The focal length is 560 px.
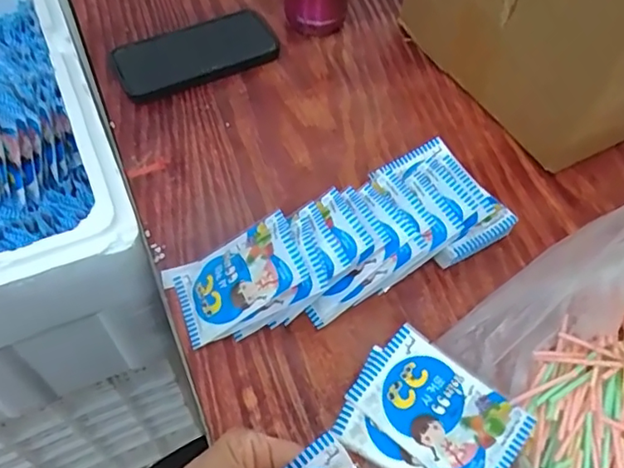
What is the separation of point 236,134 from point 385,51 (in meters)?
0.195

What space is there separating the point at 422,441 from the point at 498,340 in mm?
93

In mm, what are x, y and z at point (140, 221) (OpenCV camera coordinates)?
(-144, -11, 471)

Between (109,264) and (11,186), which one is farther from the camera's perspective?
(11,186)

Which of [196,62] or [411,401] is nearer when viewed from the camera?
[411,401]

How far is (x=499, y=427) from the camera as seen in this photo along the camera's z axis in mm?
365

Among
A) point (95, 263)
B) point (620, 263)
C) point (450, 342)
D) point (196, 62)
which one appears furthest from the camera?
point (196, 62)

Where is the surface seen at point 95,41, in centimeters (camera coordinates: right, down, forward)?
(-23.6, -21.0, 60.9)

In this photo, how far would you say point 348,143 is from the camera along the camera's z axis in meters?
0.535

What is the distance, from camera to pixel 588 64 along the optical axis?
0.435 m

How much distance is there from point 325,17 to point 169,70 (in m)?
0.182

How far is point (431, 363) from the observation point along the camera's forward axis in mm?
390

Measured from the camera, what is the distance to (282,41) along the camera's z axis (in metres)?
0.621

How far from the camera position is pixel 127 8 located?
0.648m

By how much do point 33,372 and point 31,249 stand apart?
6.34 inches

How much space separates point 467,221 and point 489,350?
9.8 cm

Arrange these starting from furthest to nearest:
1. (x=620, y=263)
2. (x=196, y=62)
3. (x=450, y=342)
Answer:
1. (x=196, y=62)
2. (x=450, y=342)
3. (x=620, y=263)

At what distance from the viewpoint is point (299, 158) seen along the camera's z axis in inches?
20.72

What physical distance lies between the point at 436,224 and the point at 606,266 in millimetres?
119

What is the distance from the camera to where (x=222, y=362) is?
0.413m

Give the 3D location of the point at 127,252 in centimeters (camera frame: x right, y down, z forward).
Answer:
(-15.2, 1.5, 46.1)

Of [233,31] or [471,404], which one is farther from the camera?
[233,31]

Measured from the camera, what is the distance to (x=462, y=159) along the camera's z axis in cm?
52.9
